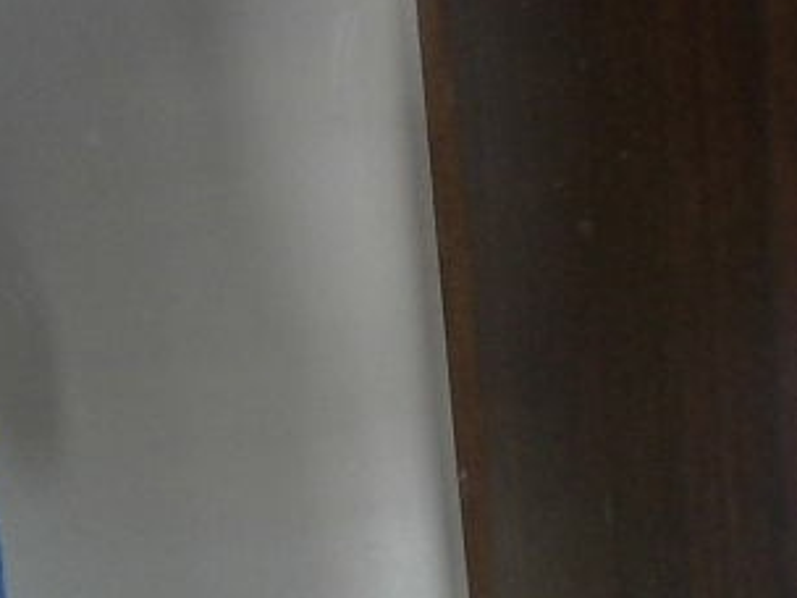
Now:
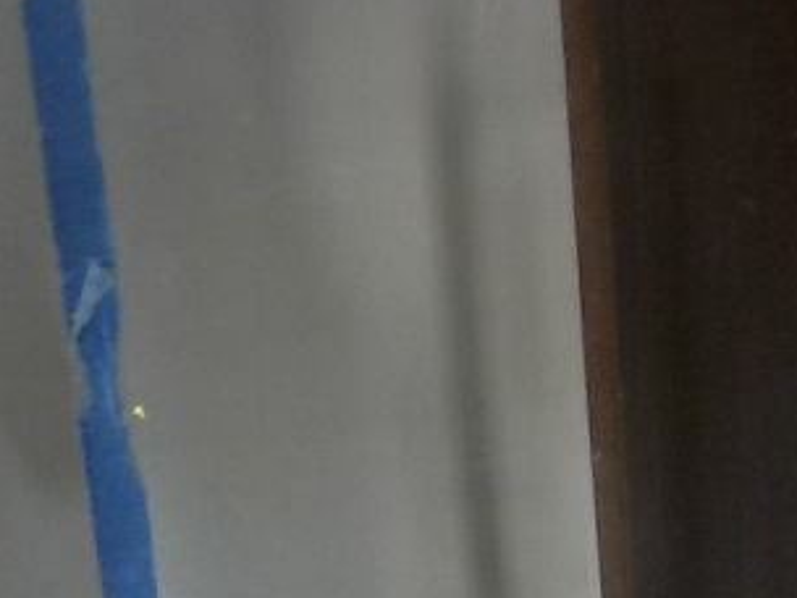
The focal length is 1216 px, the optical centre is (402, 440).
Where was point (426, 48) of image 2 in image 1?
[281, 72]
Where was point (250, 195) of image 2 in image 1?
[102, 216]
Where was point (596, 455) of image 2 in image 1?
[461, 475]
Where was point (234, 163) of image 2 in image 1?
[85, 184]
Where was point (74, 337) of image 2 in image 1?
out of view
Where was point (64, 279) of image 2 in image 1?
out of view
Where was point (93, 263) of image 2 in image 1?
out of view
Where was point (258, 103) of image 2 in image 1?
[109, 124]
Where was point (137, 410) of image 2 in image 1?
out of view
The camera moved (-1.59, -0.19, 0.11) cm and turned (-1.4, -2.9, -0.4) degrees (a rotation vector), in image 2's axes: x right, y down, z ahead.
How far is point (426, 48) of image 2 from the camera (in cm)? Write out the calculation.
Match in image 1: (281, 72)
Lens distortion: small
Without the rotation = (281, 72) rotated by (1.4, 2.9, 0.4) degrees = (345, 40)
Disparity in x = 345 - 426 = -81 px
Pixels from centre = 345 - 402 = -57 px
Depth = (focal length * move right - pixels from centre * move ahead) / disparity = (1216 * (-1.59) - (-57) * 0.11) / (-81) = (-1933.44 - (-6.27)) / (-81) = -1927.17 / (-81) = 23.8 cm
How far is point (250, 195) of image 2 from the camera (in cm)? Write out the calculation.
Match in image 1: (102, 216)
Lens distortion: small
Without the rotation = (102, 216) rotated by (1.4, 2.9, 0.4) degrees = (167, 186)
Disparity in x = 167 - 250 = -83 px
Pixels from centre = 167 - 402 = -235 px
Depth = (focal length * move right - pixels from centre * move ahead) / disparity = (1216 * (-1.59) - (-235) * 0.11) / (-83) = (-1933.44 - (-25.85)) / (-83) = -1907.59 / (-83) = 23.0 cm
